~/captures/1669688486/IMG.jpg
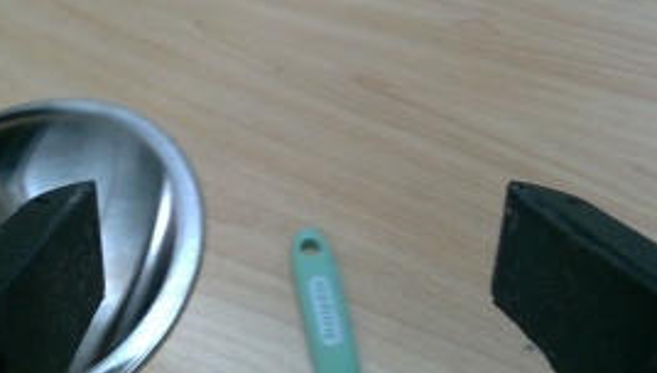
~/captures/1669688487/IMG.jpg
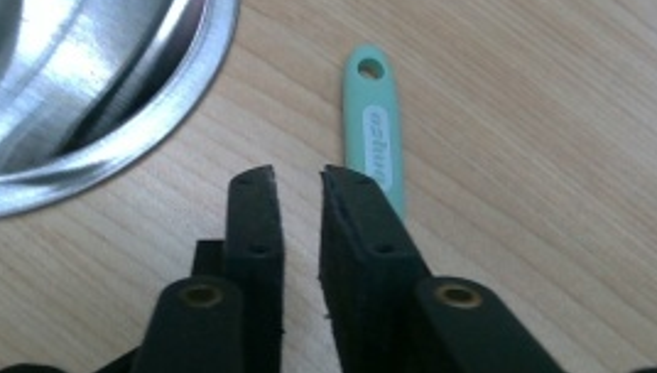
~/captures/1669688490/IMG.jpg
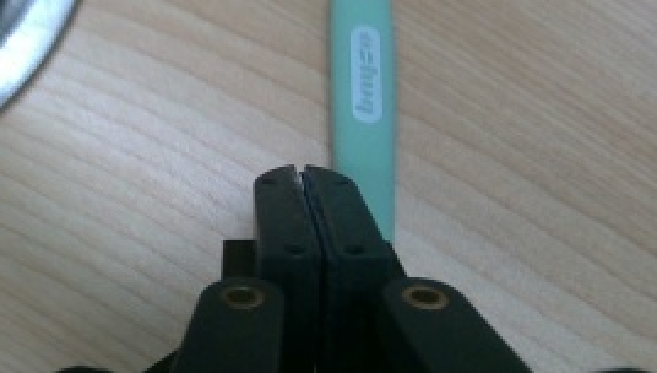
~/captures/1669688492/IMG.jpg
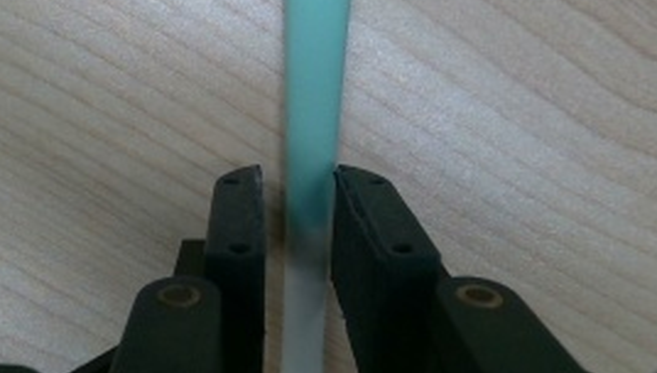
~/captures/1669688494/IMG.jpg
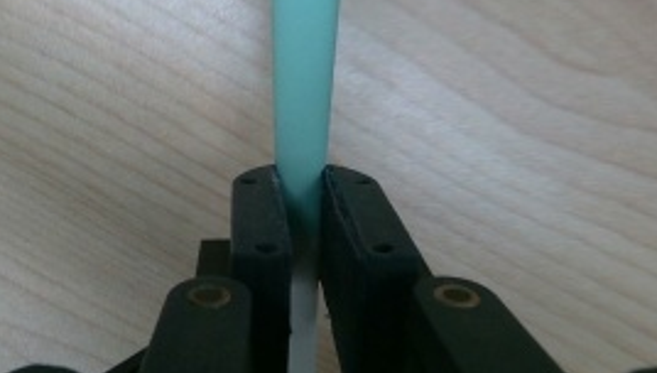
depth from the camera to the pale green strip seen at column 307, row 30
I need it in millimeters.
Approx. 80 millimetres.
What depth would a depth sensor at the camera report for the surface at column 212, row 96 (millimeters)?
Approx. 126 millimetres.
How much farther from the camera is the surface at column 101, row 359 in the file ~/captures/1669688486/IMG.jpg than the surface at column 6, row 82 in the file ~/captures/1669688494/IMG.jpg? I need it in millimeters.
54 millimetres.
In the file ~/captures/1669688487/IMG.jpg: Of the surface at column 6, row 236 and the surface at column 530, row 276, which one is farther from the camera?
The surface at column 530, row 276.
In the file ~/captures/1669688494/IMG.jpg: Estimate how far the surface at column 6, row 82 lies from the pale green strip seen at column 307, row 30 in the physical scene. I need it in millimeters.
Approx. 83 millimetres.
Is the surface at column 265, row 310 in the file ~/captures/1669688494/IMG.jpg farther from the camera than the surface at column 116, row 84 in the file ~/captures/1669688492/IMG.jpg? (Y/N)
N.
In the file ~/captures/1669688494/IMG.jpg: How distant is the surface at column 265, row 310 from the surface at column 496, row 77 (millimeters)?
Approx. 88 millimetres.
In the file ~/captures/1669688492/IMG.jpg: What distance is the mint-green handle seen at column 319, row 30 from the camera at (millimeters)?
Approx. 87 millimetres.
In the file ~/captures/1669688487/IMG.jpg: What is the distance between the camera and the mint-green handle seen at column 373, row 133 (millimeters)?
Approx. 145 millimetres.
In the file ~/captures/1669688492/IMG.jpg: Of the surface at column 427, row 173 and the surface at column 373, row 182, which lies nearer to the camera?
The surface at column 373, row 182.
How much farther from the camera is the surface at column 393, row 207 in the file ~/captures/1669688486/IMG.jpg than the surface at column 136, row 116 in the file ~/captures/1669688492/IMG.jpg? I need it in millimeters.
104 millimetres.
